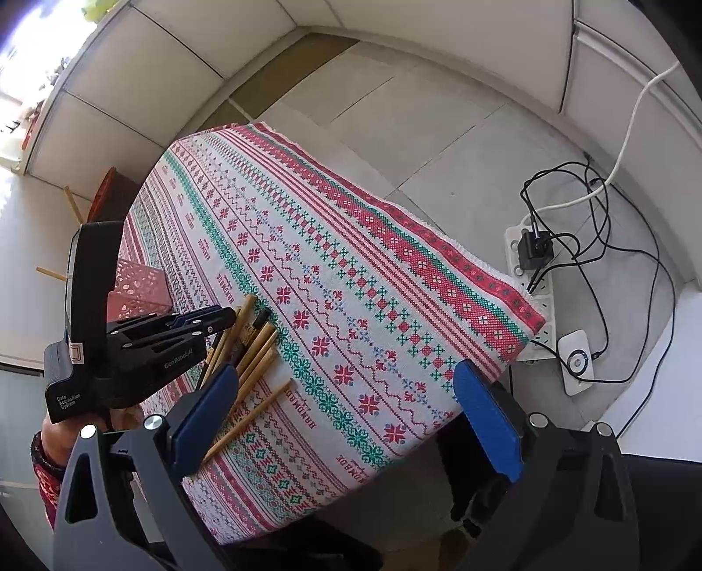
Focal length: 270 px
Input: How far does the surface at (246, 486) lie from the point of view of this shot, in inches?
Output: It's 8.2in away.
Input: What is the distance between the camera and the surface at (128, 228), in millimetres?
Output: Approximately 428mm.
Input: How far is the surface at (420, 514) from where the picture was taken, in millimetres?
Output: Looks like 411mm.
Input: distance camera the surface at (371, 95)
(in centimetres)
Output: 57.3cm.
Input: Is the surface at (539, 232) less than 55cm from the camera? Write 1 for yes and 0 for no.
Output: 1
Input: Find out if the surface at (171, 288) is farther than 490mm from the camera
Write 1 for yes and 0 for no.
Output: 0
